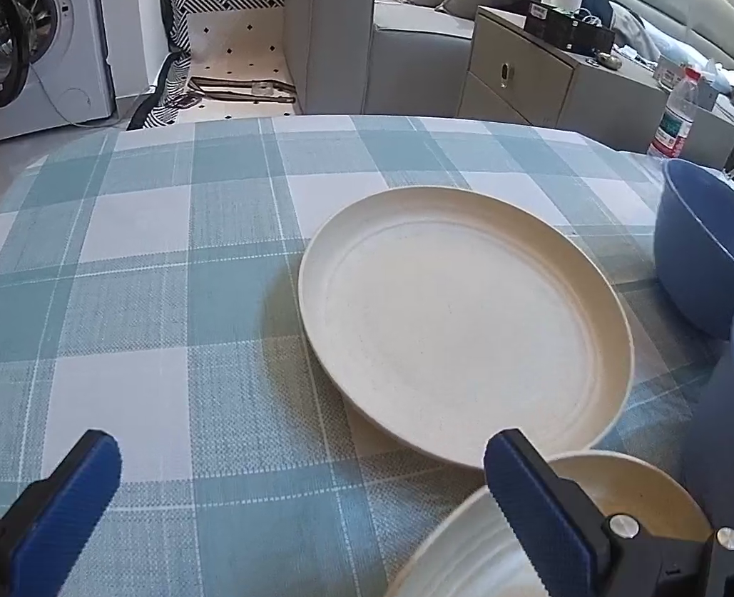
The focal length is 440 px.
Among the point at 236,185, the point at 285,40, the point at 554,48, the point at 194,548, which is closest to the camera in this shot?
the point at 194,548

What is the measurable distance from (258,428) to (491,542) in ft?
0.378

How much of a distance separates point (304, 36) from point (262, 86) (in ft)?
1.375

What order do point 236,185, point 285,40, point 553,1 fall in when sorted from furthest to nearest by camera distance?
point 285,40, point 553,1, point 236,185

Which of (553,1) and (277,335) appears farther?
(553,1)

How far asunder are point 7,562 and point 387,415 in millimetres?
173

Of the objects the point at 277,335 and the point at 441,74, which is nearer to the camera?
the point at 277,335

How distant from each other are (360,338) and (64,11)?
4.807ft

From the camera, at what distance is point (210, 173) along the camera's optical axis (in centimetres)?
31.8

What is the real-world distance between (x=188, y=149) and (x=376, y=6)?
4.348 ft

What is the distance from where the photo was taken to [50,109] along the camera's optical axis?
1121mm

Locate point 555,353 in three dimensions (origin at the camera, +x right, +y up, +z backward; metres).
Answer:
(0.115, -0.032, -0.246)

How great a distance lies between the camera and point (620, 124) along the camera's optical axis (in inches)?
29.86

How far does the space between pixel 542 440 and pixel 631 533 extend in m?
0.142

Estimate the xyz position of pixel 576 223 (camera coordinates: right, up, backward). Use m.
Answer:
(0.184, 0.064, -0.347)

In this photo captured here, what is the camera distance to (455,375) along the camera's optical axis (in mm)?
227

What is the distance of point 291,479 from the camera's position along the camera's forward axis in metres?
0.177

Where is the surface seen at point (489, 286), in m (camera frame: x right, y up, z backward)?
(0.078, 0.008, -0.271)

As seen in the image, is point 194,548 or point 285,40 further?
point 285,40

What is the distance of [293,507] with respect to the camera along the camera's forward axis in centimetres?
16.8

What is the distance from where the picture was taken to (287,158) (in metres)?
0.345

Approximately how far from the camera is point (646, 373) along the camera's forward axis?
24.8 cm

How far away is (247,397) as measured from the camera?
0.200 metres
